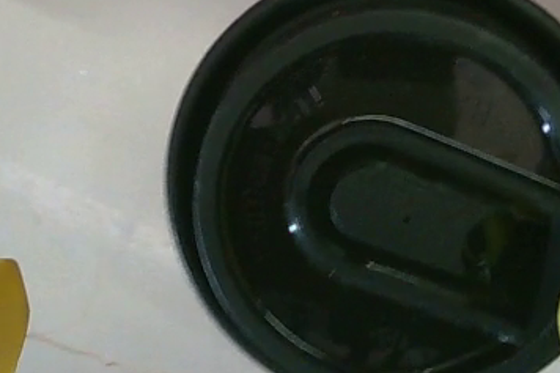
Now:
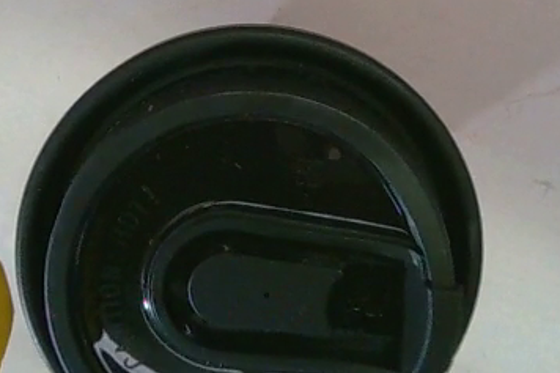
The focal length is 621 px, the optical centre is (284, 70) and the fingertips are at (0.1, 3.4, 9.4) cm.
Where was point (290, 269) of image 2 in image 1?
[434, 198]
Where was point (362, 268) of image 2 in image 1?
[508, 213]
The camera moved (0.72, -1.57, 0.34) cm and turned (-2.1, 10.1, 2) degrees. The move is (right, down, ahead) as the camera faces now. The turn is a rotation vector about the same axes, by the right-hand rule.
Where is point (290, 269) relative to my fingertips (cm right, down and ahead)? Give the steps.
Match in image 1: (434, 198)
Lens distortion: small
Corrected for the turn = (434, 198) rotated by (2.1, -10.1, -2) degrees = (325, 168)
Disparity in y = 168 - 269 = -101 px
Pixels from centre = 168 - 70 = 98 px
Depth = (focal length * move down - pixels from centre * move ahead) / disparity = (621 * (-1.57) - 98 * 0.34) / (-101) = (-974.97 - 33.32) / (-101) = -1008.29 / (-101) = 10.0 cm
Right of the camera = (x - centre x) * depth / focal length = (290 - 284) * 10.0 / 621 = 0.1 cm
Down from the camera = (y - centre y) * depth / focal length = (269 - 70) * 10.0 / 621 = 3.2 cm
Offset = (right, down, depth) - fingertips = (0.1, 3.2, 10.0) - (0.1, 3.4, 9.4) = (0.0, -0.2, 0.6) cm
Between the fingers? maybe
